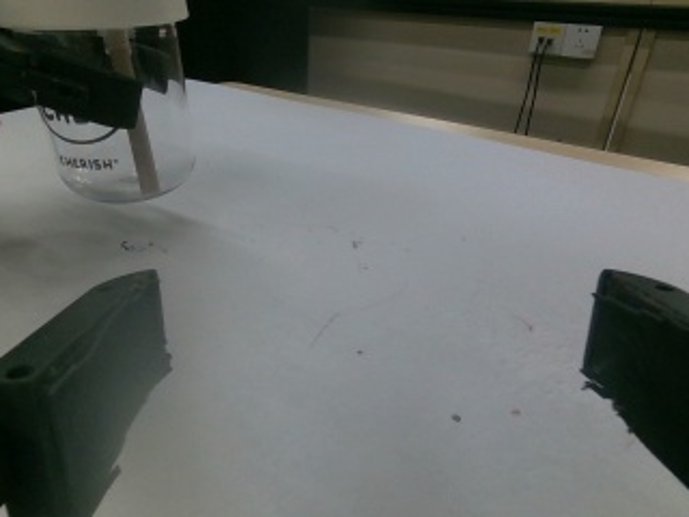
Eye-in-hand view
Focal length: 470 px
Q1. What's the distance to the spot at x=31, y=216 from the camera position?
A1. 29.0 cm.

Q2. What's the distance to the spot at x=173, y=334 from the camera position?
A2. 20.1 cm.

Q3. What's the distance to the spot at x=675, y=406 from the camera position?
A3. 7.5 cm.

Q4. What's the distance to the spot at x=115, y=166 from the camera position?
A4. 22.6 cm.

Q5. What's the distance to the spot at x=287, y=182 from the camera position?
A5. 34.1 cm.

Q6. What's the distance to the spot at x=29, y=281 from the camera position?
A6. 23.1 cm.

